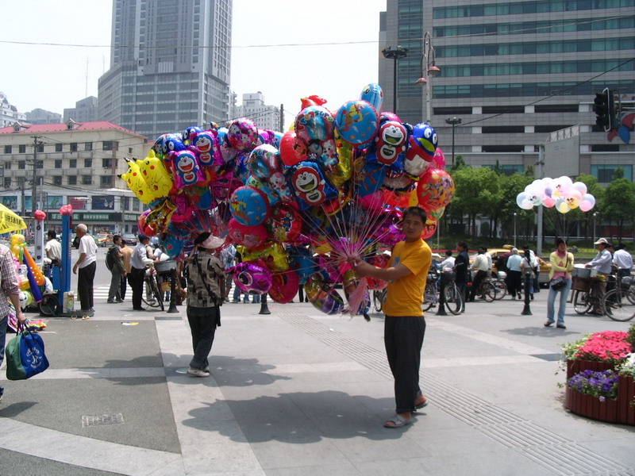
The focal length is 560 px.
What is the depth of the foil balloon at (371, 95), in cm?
550.4
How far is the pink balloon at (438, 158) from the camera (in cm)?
595.7
